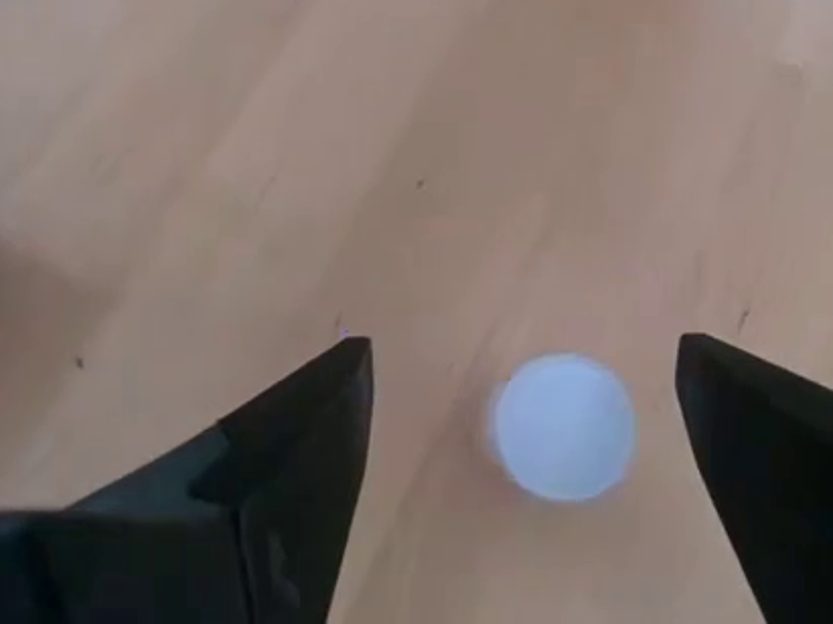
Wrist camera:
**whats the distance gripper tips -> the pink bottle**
The fingertips are 17 mm from the pink bottle.

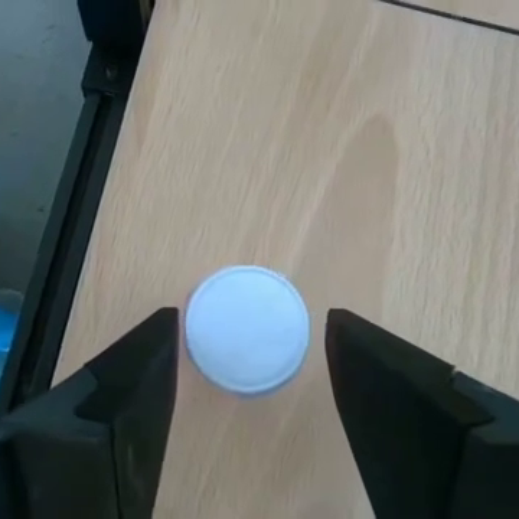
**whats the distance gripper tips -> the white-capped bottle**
The fingertips are 16 mm from the white-capped bottle.

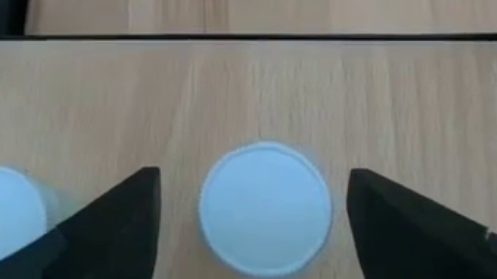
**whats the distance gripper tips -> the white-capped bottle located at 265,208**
The fingertips are 16 mm from the white-capped bottle located at 265,208.

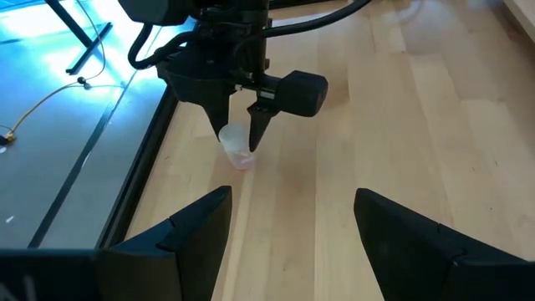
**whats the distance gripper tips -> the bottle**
The fingertips are 235 mm from the bottle.

